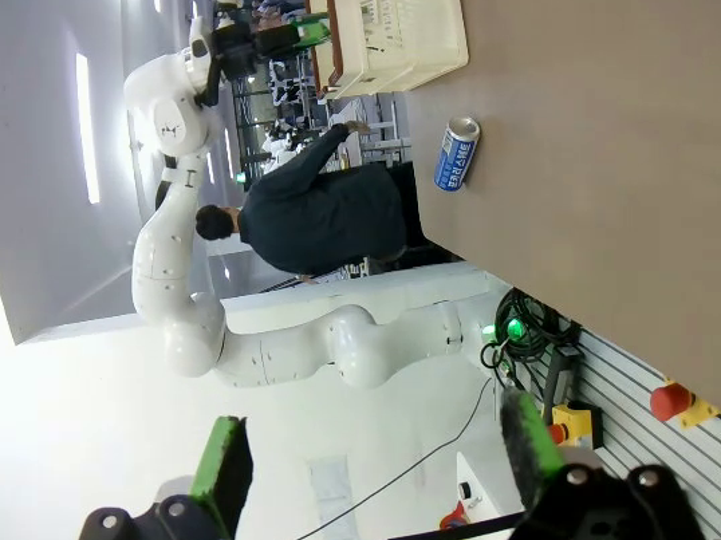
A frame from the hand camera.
closer: the point at (x=150, y=271) or the point at (x=598, y=327)	The point at (x=598, y=327).
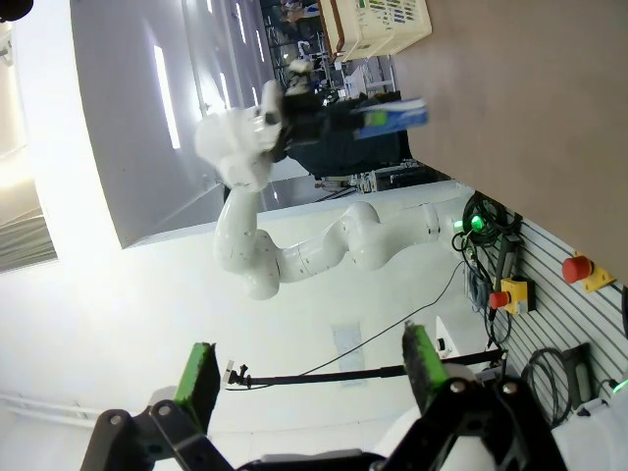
closer: the point at (x=168, y=190) or the point at (x=135, y=191)	The point at (x=135, y=191).
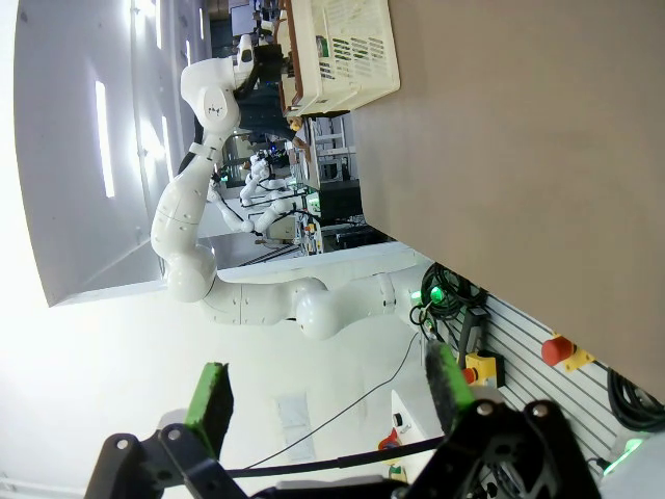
closer: the point at (x=131, y=175) or the point at (x=308, y=421)	The point at (x=308, y=421).
